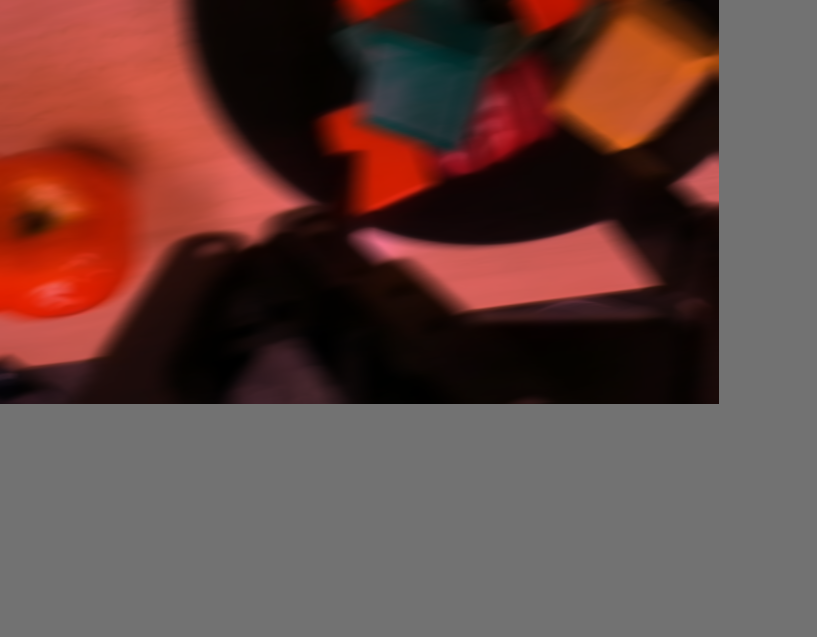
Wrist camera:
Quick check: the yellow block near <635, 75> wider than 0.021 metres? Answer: yes
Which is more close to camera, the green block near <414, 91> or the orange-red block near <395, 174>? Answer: green block
